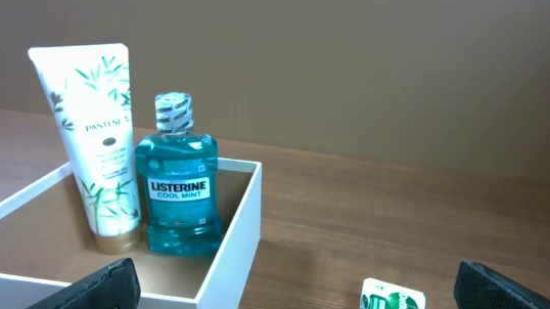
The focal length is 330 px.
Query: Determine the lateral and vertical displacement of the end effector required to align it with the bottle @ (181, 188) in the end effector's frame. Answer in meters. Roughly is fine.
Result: Left: 0.12 m, then down: 0.09 m
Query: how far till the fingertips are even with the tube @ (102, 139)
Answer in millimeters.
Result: 208 mm
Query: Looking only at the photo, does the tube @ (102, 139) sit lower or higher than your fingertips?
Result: Higher
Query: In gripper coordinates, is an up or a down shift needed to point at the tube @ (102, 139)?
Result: Down
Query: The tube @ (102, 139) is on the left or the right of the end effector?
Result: Left
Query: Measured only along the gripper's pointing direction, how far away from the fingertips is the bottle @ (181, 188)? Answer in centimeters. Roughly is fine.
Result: 20 cm
